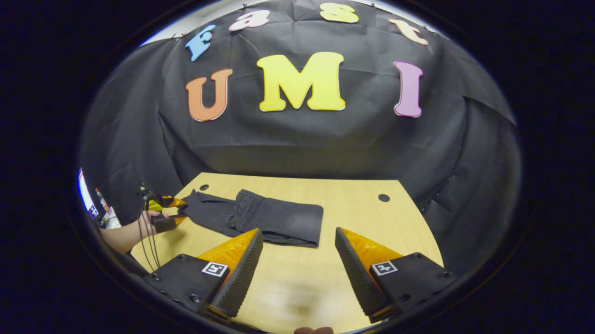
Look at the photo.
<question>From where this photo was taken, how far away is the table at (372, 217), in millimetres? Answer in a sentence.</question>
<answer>Seen from the camera, the table at (372, 217) lies at a depth of 455 millimetres.</answer>
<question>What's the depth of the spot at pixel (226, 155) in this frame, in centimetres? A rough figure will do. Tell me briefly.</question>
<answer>The spot at pixel (226, 155) sits 70 centimetres from the camera.</answer>
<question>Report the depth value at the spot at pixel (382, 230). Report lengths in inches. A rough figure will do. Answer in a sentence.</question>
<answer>Looking through the camera, the spot at pixel (382, 230) is about 15 inches away.</answer>
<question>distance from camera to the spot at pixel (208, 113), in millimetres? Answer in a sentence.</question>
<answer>The z-distance from the camera to the spot at pixel (208, 113) is 589 millimetres.</answer>
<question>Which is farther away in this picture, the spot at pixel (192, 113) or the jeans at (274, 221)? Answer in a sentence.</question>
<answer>Between the spot at pixel (192, 113) and the jeans at (274, 221), the one lying at greater depth is the spot at pixel (192, 113).</answer>
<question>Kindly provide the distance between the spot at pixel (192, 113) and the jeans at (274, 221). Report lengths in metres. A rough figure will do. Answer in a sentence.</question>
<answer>The distance of the spot at pixel (192, 113) from the jeans at (274, 221) is about 0.74 metres.</answer>
